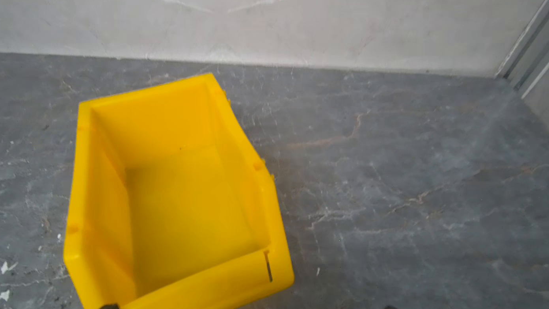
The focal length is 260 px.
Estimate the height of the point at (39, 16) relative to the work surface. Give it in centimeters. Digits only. 4.5
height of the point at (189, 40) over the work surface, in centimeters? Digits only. 1.5
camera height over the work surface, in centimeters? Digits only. 20.9
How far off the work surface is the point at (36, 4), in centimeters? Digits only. 6.3
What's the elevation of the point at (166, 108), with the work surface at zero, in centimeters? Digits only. 6.3
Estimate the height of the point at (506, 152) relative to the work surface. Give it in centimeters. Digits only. 0.0
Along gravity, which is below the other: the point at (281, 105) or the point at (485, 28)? point at (281, 105)
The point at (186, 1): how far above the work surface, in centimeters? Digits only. 7.0
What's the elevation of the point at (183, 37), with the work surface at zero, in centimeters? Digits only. 2.0
